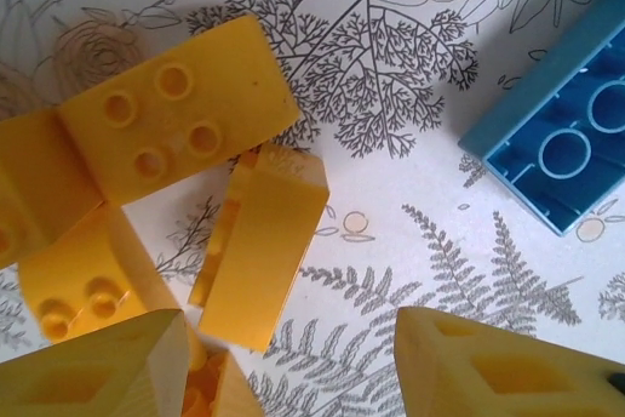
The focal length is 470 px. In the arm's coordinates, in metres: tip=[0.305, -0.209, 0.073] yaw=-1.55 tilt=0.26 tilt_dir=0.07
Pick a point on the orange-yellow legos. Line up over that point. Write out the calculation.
Orange-yellow legos: at (176, 118)
Spot straight below the gripper: (294, 275)
Error right in the picture ≈ -0.029 m
Error up in the picture ≈ 0.039 m
Picture right, in the arm's axes = (cos(yaw), sin(yaw)) = (cos(-1.55), sin(-1.55)) = (0.021, -1.000)
Picture up, in the arm's axes = (-sin(yaw), cos(yaw)) = (1.000, 0.021)
Move = error right · picture right + error up · picture up = -0.029 · (0.021, -1.000) + 0.039 · (1.000, 0.021) = (0.038, 0.030) m
New position = tip + move = (0.305, -0.209) + (0.038, 0.030) = (0.343, -0.179) m
Distance to move = √(0.038² + 0.030²) = 0.048 m
Lined up before the move (within 0.02 m)? 0.048 ≥ 0.02, so no
